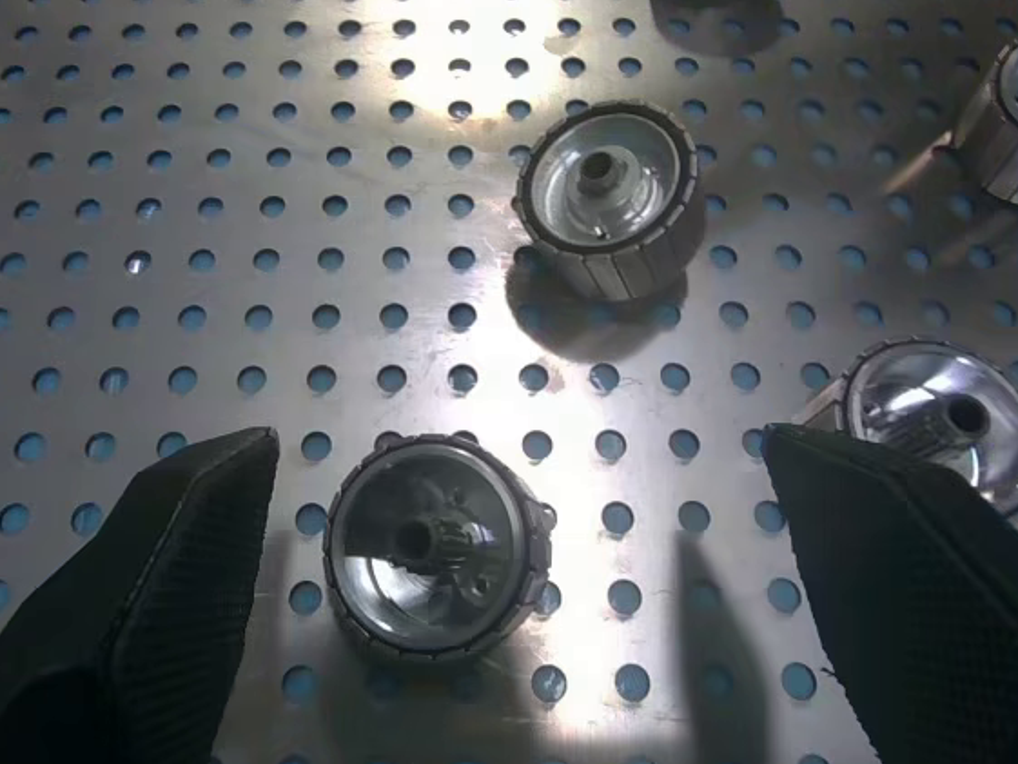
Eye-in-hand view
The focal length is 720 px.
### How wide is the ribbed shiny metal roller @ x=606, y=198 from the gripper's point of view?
1.4in.

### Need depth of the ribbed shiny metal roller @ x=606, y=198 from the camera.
5.5in.

